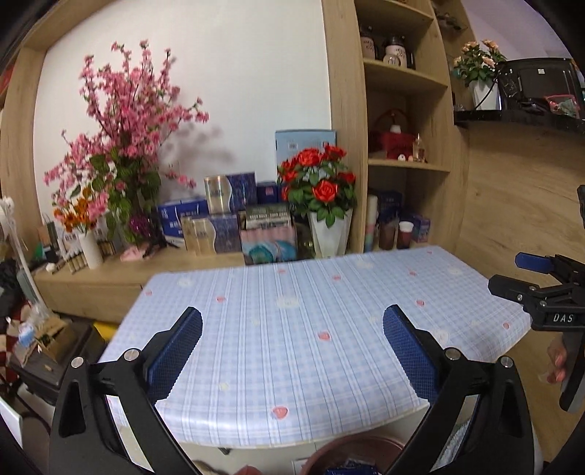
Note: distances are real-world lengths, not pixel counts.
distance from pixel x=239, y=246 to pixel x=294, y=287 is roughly 389 mm
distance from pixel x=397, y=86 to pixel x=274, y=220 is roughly 846 mm
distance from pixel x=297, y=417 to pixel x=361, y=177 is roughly 722 mm
